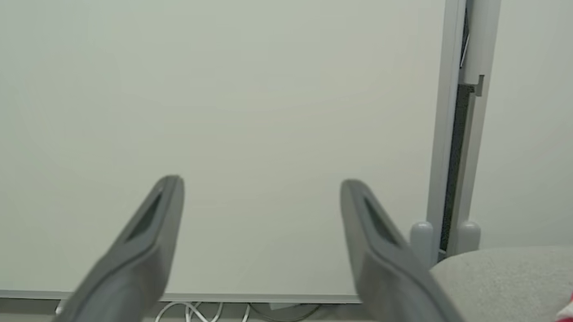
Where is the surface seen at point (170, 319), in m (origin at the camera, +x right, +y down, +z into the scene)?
(-0.255, 0.348, 0.853)

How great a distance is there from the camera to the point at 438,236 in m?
0.755

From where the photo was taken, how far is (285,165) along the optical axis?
0.711m

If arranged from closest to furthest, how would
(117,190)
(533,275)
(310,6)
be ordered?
(533,275), (310,6), (117,190)

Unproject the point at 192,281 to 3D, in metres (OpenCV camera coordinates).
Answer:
(-0.194, 0.248, 0.803)

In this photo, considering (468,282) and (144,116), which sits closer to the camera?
(468,282)

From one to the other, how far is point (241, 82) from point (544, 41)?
47.5 centimetres

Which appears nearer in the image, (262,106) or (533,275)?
(533,275)

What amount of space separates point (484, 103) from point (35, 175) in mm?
814

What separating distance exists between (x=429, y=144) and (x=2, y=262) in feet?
2.938

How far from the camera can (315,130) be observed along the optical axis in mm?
687

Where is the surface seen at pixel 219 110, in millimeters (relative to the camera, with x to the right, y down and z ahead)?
(-116, -86, 680)

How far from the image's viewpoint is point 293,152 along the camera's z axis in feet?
2.301

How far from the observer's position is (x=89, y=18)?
633 mm

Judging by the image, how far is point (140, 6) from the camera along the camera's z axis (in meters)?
0.625

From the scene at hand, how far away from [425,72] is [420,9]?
96mm

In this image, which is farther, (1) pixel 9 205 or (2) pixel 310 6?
(1) pixel 9 205

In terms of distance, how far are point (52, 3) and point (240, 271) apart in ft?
1.905

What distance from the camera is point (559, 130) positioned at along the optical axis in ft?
2.203

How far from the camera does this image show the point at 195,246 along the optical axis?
77.4 cm

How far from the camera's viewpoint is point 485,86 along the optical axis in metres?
0.652

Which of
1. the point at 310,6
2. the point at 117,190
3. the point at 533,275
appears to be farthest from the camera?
the point at 117,190

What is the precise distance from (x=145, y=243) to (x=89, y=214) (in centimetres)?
77.1
